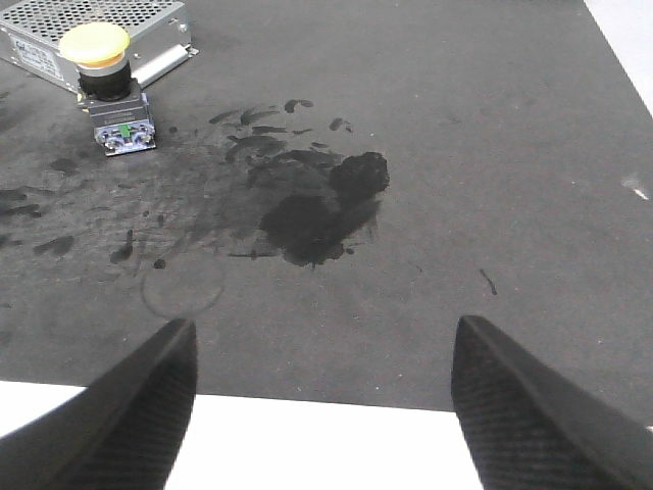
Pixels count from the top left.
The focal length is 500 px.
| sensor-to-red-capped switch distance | No red-capped switch in this image. |
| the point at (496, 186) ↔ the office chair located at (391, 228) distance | No office chair in this image. |
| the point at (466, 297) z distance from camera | 275 millimetres. |
